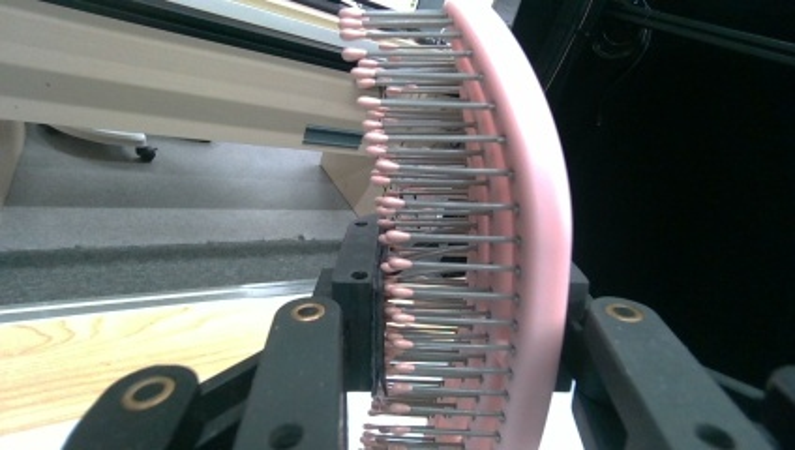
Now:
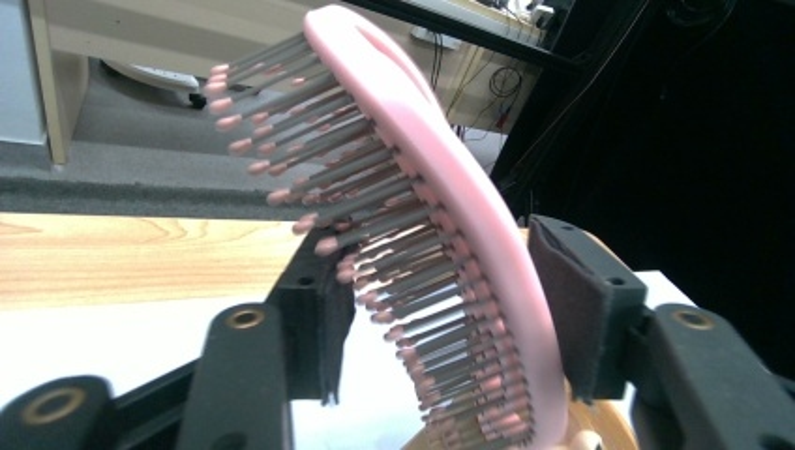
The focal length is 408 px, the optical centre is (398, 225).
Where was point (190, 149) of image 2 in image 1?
[137, 204]
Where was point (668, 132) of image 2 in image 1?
[607, 156]
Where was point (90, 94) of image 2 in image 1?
[27, 156]
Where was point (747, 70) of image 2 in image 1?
[667, 97]
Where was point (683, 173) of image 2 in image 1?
[625, 195]
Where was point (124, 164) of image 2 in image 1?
[64, 226]
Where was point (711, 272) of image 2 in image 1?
[661, 289]
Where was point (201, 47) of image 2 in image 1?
[140, 104]
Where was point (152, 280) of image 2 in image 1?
[21, 400]
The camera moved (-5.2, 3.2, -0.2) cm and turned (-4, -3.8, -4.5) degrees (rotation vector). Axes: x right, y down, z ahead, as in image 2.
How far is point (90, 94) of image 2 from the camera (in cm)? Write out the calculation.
In image 1: (27, 156)
Lens distortion: small
Without the rotation = (27, 156) rotated by (4, 3.8, 4.5) degrees = (75, 104)
Parallax in x = 75 − 90 = -15 px
Pixels from centre = 75 − 398 = -323 px
Depth = (focal length × move right − pixels from centre × move ahead) / parallax = (408 × (-5.2) − (-323) × (-0.2)) / (-15) = (-2121.6 − 64.6) / (-15) = -2186.2 / (-15) = 145.7 cm
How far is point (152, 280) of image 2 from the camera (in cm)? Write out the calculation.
In image 1: (21, 400)
Lens distortion: small
Without the rotation = (21, 400) rotated by (4, 3.8, 4.5) degrees = (66, 332)
Parallax in x = 66 − 152 = -86 px
Pixels from centre = 66 − 398 = -332 px
Depth = (focal length × move right − pixels from centre × move ahead) / parallax = (408 × (-5.2) − (-332) × (-0.2)) / (-86) = (-2121.6 − 66.4) / (-86) = -2188 / (-86) = 25.4 cm
